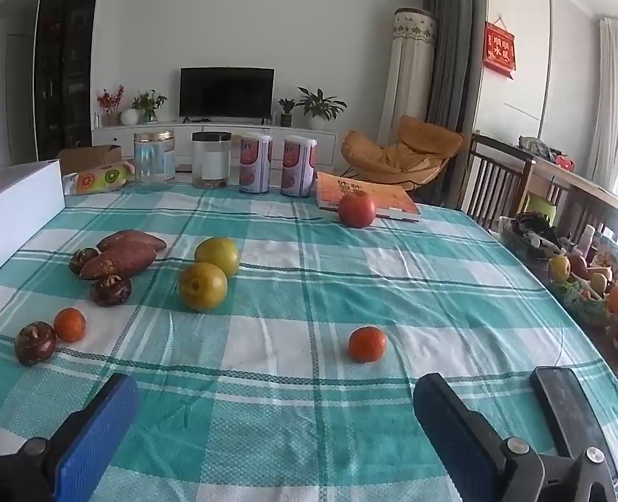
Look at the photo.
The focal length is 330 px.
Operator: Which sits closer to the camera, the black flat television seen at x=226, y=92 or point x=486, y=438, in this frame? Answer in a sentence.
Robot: The closer one is point x=486, y=438.
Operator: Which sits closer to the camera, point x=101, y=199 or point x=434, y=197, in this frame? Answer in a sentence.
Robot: The closer one is point x=101, y=199.
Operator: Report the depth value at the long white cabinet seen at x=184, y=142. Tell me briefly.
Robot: 2.73 meters or so.
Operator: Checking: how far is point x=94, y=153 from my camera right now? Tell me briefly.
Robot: 2.37 meters or so.
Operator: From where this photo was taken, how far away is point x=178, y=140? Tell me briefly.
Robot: 2.71 meters or so.
